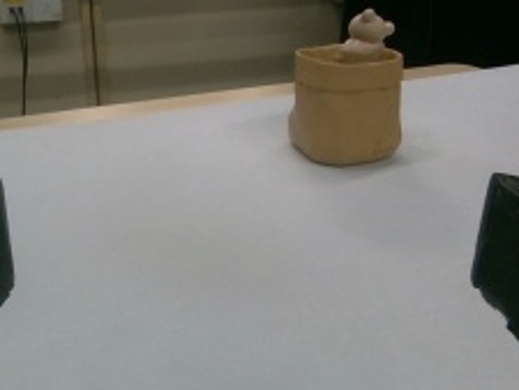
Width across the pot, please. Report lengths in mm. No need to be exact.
73 mm
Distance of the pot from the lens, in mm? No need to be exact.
354 mm
